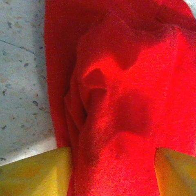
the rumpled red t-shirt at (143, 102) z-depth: 9.8cm
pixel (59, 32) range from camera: 8.9cm
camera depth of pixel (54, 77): 9.1cm
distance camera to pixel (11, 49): 8.3cm
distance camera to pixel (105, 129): 8.5cm
